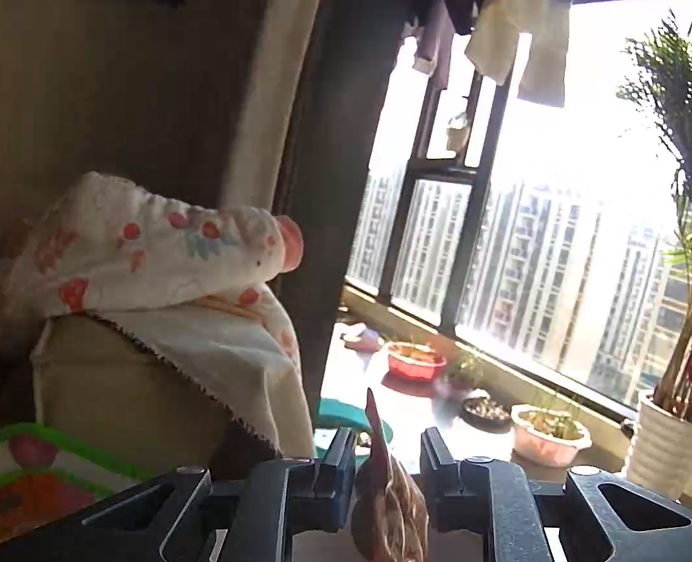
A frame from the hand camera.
Depth reading at the point at x=634, y=247?
A: 307.4 in
B: 78.2 in
C: 155.1 in
B
depth of the point at x=117, y=112
A: 65.6 in
B: 105.1 in
C: 168.3 in
D: 41.0 in
D
Please report the distance between the lens and the point at x=523, y=114.
A: 54.1 in
B: 29.2 in
C: 185.0 in
D: 100.0 in
D
Let me know the depth of the point at x=324, y=162.
A: 19.0 in
B: 39.8 in
B
Relative to the camera, is the point at x=621, y=205 nearer than the point at x=154, y=255?
A: No
B: Yes
A
So how far away from us is the point at x=121, y=191 in this picture?
A: 39.1 in
B: 18.7 in
B
